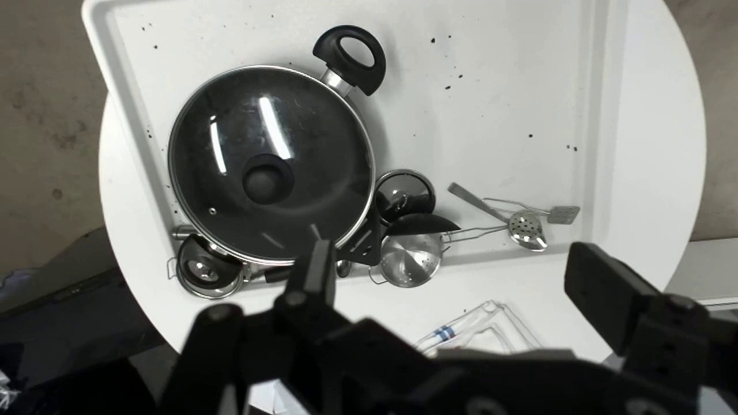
(1) Which side should I shove the slotted spoon at (x=526, y=228) from, left or right, so it slides out of the frame across the more distant side edge?
Solution: right
(2) To push the slotted spoon at (x=526, y=228) off the nearer of the photo's left and right edges, which side of it do I poke, left or right?
Solution: left
